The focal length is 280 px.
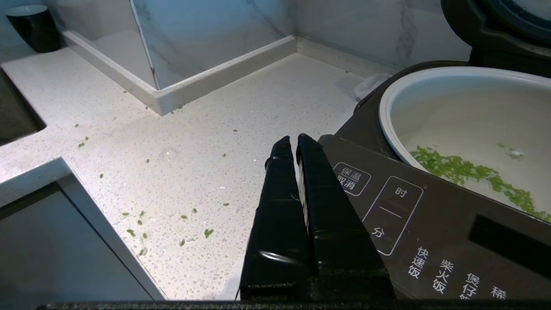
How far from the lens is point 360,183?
165 millimetres

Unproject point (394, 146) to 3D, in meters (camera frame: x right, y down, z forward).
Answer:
(0.099, -0.011, 0.240)

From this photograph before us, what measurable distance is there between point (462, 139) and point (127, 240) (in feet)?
1.455

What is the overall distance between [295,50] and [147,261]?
60.7cm

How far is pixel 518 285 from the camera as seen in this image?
13.3 cm

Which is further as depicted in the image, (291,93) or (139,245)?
(291,93)

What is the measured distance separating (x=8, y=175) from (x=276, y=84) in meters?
0.493

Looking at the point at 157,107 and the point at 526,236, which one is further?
the point at 157,107

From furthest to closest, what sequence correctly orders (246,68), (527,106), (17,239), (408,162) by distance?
1. (246,68)
2. (17,239)
3. (527,106)
4. (408,162)

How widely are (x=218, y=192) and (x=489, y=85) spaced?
1.188ft

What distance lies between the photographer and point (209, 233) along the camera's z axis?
35.0cm

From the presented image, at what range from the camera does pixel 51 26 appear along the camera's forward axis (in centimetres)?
68.0

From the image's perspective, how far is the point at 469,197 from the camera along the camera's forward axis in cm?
15.9

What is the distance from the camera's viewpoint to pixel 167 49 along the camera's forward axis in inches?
19.25

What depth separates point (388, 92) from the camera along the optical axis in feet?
0.929

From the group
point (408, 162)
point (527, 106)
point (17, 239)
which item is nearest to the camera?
point (408, 162)

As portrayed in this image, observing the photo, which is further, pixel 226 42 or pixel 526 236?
pixel 226 42

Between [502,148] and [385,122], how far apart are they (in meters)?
0.199

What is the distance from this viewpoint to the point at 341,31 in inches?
25.22

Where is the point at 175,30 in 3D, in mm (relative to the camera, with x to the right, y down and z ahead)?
(-187, -227, 485)

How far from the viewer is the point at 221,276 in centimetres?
31.1

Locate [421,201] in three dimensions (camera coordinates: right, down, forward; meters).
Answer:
(0.080, 0.025, 0.158)

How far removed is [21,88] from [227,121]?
47.8 centimetres
